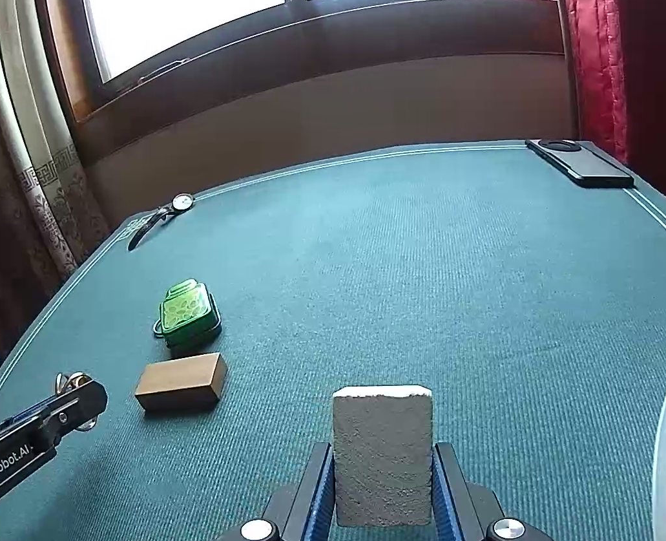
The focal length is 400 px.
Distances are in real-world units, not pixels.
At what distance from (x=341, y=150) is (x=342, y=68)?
6.21 inches

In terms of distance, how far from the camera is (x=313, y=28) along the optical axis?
62.4 cm

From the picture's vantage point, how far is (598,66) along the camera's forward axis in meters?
0.412

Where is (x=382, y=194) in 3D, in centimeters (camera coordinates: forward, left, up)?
(40.8, -5.0, 7.9)

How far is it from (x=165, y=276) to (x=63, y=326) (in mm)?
151

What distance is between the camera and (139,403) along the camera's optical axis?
236 millimetres

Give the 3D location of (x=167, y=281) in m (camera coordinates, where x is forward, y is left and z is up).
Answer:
(0.373, 0.164, -0.005)

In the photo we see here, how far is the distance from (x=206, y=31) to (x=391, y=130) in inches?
18.30

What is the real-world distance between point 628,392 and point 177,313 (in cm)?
28.9

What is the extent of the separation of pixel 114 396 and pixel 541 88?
0.751 m

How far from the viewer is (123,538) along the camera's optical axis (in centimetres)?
15.2

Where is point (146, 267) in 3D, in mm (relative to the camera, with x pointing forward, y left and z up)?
(427, 215, 12)

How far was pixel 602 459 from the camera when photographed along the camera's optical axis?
5.06 inches

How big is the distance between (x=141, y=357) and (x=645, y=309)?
1.174ft

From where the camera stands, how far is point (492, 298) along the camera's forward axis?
235 millimetres

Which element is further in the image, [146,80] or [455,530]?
[146,80]

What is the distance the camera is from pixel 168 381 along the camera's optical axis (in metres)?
0.223

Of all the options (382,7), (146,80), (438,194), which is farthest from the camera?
(146,80)

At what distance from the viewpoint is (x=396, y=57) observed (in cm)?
62.7

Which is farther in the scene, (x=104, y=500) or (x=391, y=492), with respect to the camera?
(x=104, y=500)

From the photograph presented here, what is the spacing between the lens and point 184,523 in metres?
0.155

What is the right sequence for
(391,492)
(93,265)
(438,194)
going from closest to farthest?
(391,492) < (438,194) < (93,265)

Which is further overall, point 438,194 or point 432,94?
point 432,94
